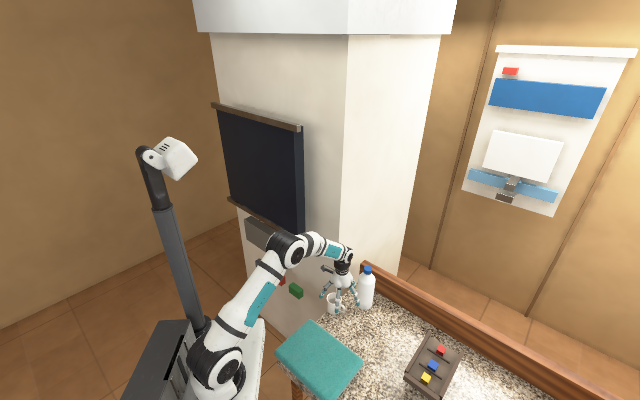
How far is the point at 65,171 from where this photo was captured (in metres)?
2.458

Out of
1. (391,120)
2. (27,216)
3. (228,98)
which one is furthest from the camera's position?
(27,216)

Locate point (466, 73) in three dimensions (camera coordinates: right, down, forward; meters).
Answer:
(1.123, -0.970, 2.254)

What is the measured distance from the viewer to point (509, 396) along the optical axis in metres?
1.219

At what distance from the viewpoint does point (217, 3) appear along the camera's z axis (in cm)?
139.7

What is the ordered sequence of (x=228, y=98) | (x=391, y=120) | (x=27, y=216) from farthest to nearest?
(x=27, y=216)
(x=228, y=98)
(x=391, y=120)

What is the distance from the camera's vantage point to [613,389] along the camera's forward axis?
2104 mm

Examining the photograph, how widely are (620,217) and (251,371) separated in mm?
2496

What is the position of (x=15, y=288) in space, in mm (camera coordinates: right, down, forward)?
(-2559, 744, 2470)

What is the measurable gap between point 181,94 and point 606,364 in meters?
4.334

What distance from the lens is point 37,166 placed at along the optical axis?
91.17 inches

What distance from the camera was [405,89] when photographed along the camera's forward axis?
1518 millimetres

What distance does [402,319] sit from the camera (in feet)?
5.061

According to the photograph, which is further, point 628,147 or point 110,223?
point 110,223

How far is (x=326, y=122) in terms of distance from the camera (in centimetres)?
128.5

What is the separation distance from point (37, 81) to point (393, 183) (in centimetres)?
266.4

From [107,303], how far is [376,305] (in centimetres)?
257.3

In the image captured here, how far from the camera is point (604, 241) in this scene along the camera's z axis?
6.791 feet

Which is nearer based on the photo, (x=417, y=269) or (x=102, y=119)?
(x=102, y=119)

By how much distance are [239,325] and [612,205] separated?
2.494 meters

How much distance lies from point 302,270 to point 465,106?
1807 mm

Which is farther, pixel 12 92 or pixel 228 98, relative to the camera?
pixel 12 92

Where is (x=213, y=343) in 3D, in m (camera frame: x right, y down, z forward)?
(-0.282, 0.379, 0.777)
